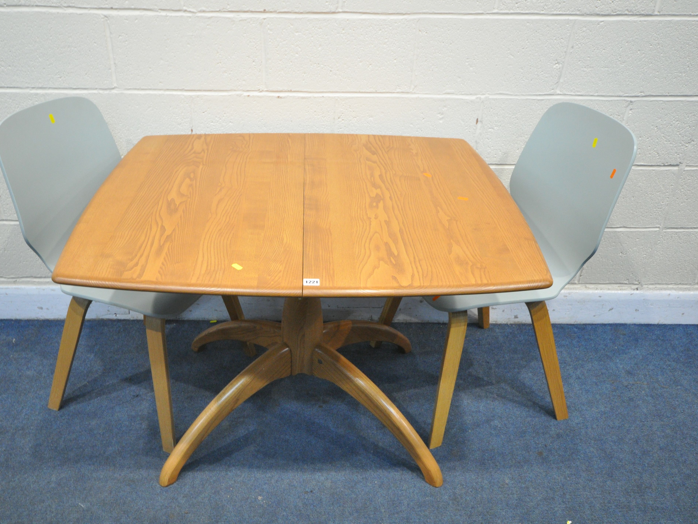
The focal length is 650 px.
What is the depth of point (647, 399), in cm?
193.5
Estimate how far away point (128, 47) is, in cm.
183.8
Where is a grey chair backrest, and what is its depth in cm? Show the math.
Pixel: (573, 180)
Edges: (555, 262), (585, 107)
Span in the image = sqrt((585 - 555)^2 + (262 - 107)^2) = 158 px
Real span ≈ 39.7 cm
Depth = focal length * real span / span in the image = 650 * 39.7 / 158 = 163.3 cm
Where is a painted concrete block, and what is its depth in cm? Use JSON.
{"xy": [31, 48], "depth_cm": 183.0}
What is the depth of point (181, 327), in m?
2.241
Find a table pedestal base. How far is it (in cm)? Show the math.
Pixel: (297, 359)
Edges: (195, 350), (410, 350)
Span in the image = 410 - 195 = 215 px
Real span ≈ 58.0 cm
Depth = focal length * real span / span in the image = 650 * 58.0 / 215 = 175.3 cm
